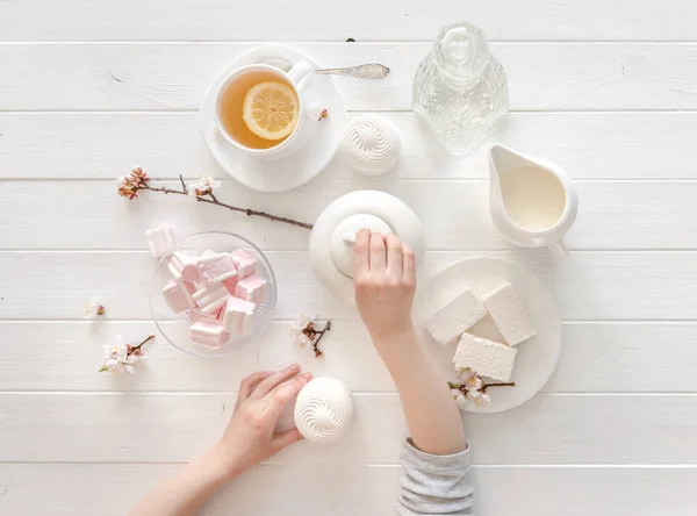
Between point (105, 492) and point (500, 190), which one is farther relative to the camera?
point (105, 492)

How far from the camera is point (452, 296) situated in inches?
35.3

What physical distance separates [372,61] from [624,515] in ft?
2.54

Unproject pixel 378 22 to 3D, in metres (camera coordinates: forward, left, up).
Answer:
(0.92, -0.04, 0.35)

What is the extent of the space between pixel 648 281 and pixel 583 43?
366 millimetres

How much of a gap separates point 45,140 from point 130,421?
45cm

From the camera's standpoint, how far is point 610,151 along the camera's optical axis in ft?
2.99

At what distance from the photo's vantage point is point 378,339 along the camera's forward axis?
827 millimetres

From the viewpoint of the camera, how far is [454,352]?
0.90 m

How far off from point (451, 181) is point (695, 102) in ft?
1.24

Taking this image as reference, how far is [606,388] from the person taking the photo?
914mm

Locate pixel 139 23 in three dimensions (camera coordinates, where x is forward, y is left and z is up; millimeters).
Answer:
(942, 319, 358)

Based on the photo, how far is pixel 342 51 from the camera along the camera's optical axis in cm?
92

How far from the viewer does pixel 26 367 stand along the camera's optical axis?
96 centimetres

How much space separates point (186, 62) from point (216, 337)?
0.42m

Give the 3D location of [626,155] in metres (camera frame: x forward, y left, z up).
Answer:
(0.91, -0.41, 0.15)

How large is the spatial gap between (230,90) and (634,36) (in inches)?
23.6

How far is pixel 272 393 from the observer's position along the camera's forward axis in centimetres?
90

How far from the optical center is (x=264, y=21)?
3.05 ft
